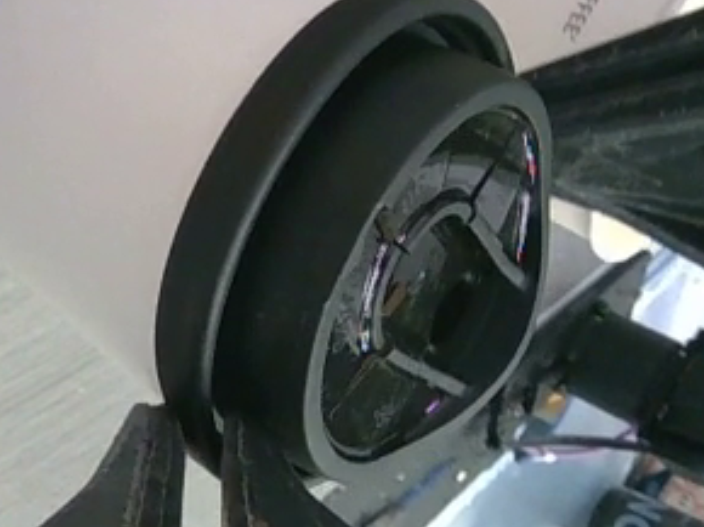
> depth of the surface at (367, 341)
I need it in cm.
15.4 centimeters.
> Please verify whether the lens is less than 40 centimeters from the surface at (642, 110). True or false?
True.
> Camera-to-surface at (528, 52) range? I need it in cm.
25.1 centimeters.
